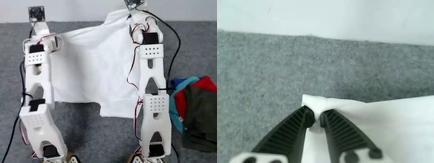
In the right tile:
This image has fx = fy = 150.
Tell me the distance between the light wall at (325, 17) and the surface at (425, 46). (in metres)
roughly 0.191 m
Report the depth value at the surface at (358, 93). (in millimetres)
Maybe 244 mm.
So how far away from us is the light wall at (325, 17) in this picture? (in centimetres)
It's about 26.3 cm away.
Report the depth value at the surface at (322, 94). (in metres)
0.244 m.
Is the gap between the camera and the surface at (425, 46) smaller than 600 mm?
Yep
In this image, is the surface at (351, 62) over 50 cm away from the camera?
Nope
